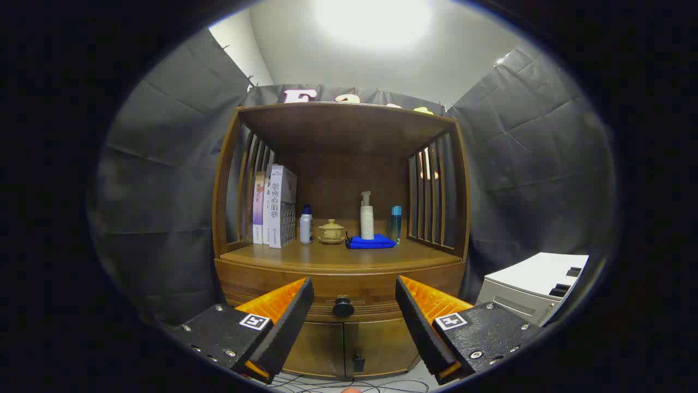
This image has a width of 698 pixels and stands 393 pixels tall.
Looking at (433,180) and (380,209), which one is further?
(380,209)

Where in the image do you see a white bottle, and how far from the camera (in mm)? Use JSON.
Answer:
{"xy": [306, 225], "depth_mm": 518}

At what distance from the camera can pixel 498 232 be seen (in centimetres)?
79.9

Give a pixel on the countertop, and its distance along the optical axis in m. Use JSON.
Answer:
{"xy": [338, 256], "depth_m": 0.399}

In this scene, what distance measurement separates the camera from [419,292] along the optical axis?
11.1 centimetres

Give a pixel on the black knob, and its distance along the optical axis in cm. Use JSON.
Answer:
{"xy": [343, 307], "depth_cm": 25.0}

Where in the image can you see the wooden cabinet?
[229,218]

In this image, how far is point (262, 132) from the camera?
17.21 inches

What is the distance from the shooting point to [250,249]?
1.264 feet

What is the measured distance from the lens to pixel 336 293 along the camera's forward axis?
291mm

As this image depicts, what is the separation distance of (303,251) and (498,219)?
106.5 centimetres

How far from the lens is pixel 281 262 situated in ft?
1.060

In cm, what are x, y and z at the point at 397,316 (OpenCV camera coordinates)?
(8.7, 26.0, 28.5)

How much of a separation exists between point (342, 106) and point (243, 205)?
375mm

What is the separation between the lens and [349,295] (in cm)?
29.3

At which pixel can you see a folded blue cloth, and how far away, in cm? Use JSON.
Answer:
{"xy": [371, 242], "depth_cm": 49.7}

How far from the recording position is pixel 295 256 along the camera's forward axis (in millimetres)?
382

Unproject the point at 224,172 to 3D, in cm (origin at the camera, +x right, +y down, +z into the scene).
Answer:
(-27.8, -7.6, 30.5)

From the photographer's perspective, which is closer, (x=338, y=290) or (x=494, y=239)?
(x=338, y=290)

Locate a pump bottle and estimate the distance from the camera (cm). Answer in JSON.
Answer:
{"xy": [367, 215], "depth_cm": 58.3}

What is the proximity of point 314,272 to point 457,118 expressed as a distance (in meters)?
1.597

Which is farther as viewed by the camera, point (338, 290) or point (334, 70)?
point (334, 70)

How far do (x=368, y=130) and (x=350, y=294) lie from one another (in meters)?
0.457
